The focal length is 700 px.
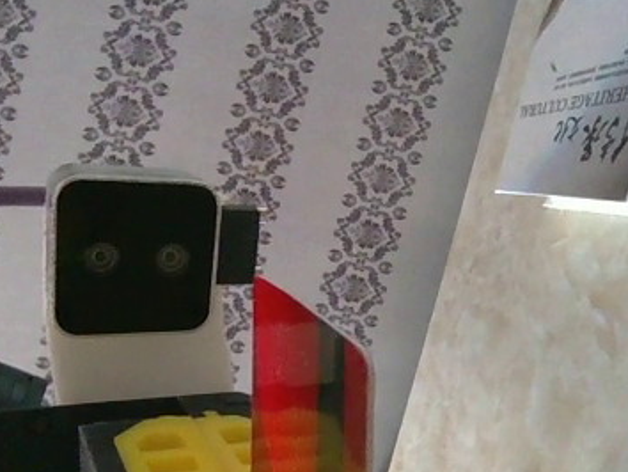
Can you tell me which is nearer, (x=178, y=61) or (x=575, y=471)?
(x=575, y=471)

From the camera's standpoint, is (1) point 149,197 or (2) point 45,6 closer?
(1) point 149,197

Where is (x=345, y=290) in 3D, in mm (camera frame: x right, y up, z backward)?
(33, -58, -740)

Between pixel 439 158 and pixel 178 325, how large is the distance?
1.909ft

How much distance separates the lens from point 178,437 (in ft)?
0.516

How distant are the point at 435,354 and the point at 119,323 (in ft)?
1.618

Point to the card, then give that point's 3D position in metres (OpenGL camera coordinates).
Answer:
(314,423), at (0.000, -0.023, -0.083)

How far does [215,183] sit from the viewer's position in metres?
0.716

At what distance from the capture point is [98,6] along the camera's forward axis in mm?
688

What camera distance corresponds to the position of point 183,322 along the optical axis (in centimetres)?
19.3

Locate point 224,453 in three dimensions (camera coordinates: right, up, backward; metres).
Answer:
(-0.019, -0.047, -0.148)

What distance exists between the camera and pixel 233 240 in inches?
7.62

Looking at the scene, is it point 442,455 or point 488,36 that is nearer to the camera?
point 442,455

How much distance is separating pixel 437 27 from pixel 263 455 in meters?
0.688

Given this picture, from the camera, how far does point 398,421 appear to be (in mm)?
759

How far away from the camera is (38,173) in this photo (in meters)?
0.693

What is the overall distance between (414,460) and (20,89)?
1.684 ft

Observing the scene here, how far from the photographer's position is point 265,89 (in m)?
0.714
